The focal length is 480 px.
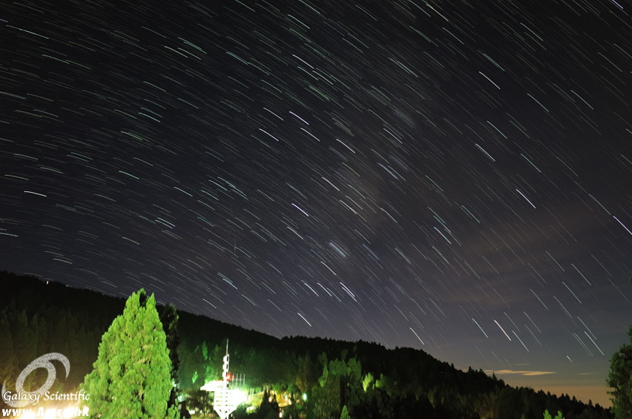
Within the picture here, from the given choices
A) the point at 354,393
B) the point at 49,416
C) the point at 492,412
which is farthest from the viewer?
the point at 492,412

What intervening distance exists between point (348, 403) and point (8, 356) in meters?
27.8

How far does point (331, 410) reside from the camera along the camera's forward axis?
39.1 metres

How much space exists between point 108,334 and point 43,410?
20619 millimetres

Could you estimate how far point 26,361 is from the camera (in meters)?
41.3

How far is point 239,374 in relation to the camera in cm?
6972

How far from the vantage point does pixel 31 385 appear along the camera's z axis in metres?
40.0

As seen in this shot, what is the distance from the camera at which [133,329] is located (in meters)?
18.2

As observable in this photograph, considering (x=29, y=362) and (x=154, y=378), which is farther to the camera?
(x=29, y=362)

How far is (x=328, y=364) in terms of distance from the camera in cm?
7849

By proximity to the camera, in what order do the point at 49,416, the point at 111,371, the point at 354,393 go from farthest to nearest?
the point at 354,393, the point at 49,416, the point at 111,371

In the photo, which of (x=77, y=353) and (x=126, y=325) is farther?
(x=77, y=353)

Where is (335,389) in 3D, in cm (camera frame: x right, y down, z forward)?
(165, 1501, 4021)

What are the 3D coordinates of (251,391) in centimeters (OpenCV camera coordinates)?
(-869, 2432, 6460)

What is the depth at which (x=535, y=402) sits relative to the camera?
72.2 m

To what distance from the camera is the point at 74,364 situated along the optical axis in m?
46.2

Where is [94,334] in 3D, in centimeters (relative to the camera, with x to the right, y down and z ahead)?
(-2336, 1316, 5081)

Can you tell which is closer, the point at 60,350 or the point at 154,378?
the point at 154,378

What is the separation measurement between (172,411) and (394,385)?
53.4 m

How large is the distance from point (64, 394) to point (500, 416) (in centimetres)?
5152

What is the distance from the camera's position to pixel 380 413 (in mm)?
36245

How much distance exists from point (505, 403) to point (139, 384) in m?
61.4

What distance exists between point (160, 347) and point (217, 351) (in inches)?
1978
